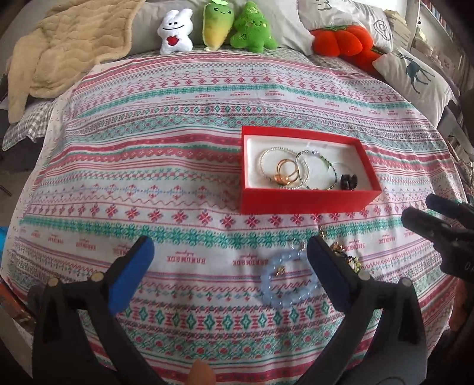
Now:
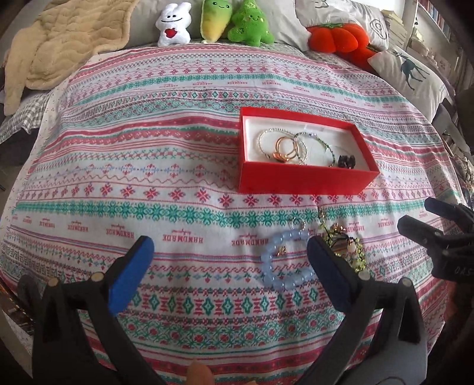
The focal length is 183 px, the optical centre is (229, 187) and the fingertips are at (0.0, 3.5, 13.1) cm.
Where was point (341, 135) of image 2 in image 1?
[344, 151]
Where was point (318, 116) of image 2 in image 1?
[321, 132]
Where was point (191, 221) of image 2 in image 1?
[194, 244]
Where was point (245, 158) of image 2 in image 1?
[245, 183]
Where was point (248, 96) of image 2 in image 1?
[251, 110]
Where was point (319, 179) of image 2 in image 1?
[320, 200]
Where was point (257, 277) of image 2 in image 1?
[256, 295]
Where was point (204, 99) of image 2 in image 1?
[207, 114]
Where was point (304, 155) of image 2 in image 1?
[306, 175]
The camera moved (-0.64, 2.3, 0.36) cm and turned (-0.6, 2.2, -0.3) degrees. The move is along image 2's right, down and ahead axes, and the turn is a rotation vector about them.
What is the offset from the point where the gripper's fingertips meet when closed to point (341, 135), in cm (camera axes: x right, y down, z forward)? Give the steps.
Same point in image 1: (344, 151)
Lens distortion: too large to triangulate
Depth ~ 22.4 cm
Right of the camera ~ 16.5 cm
Down from the camera ~ -7.6 cm
From the fingertips = (right, down, depth) - fingertips = (16.5, -7.6, 22.4) - (0.0, 3.5, 13.1) = (16.5, -11.1, 9.3) cm
Would closing now pinch that exact spot? no
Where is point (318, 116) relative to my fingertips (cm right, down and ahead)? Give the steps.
Same point in image 1: (321, 132)
Lens distortion: too large to triangulate
Depth ~ 21.7 cm
Right of the camera ~ 12.2 cm
Down from the camera ~ -9.8 cm
From the fingertips = (right, down, depth) - fingertips = (12.2, -9.8, 21.7) - (0.0, 3.5, 13.1) = (12.2, -13.3, 8.6) cm
Would closing now pinch that exact spot? no
